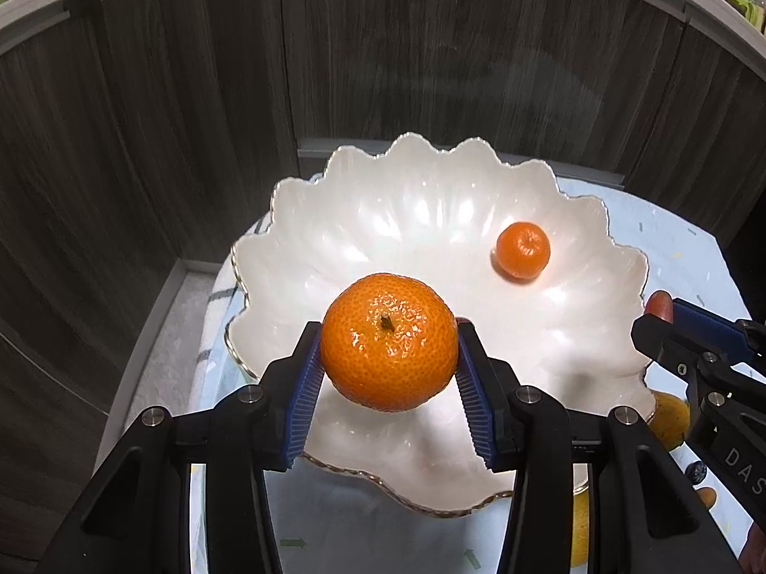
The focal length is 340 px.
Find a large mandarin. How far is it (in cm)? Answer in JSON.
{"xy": [389, 341], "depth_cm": 9.3}
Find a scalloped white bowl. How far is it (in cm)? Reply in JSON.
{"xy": [420, 210], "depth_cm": 29.2}
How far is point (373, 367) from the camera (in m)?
0.09
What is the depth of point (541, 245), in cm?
24.6
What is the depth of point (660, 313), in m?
0.12
